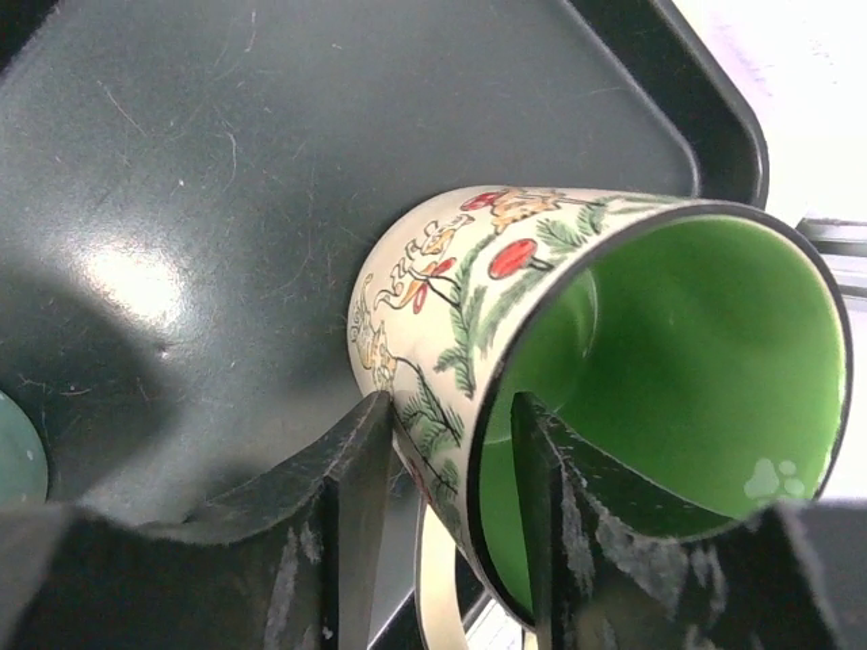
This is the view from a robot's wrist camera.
Prompt: If this photo were printed and then turned round through a half circle, which side would the black tray @ (x=146, y=163) be on, right or left?
[A] left
[B] right
Response: B

Prompt: With 12 o'clock as straight ahead, which is closer to the direction of the black tray @ (x=146, y=163) for a viewer in front of the camera looking back at it: 3 o'clock or 9 o'clock?
[A] 9 o'clock
[B] 3 o'clock
Response: B

